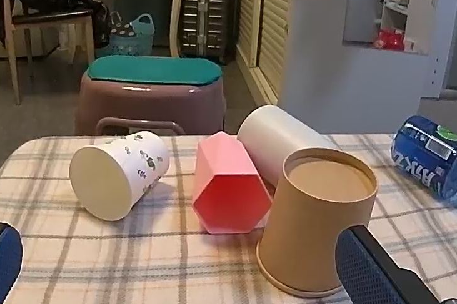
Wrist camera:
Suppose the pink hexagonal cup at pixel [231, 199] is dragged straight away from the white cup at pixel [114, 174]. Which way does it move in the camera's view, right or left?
right
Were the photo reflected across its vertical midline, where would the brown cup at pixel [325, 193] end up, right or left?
left
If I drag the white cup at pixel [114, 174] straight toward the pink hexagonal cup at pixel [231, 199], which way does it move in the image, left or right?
right
